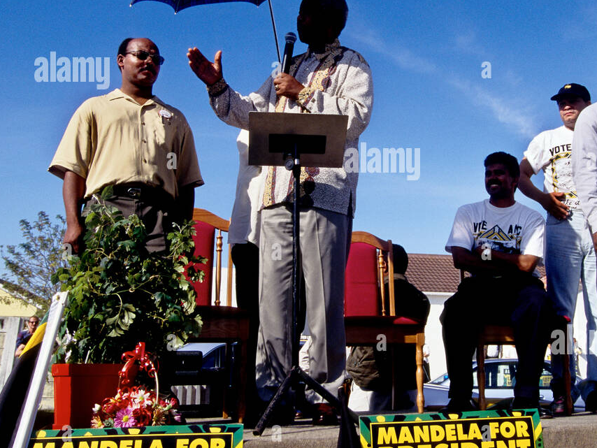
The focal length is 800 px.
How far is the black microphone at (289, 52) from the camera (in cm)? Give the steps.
Edges: (292, 32), (284, 73)
Physical size across the view ≈ 23.4 cm
Apparent size = √((292 - 284)² + (73 - 32)²) = 42 px
Depth = focal length × physical size / apparent size = 800 × 23.4 / 42 = 445.7 cm
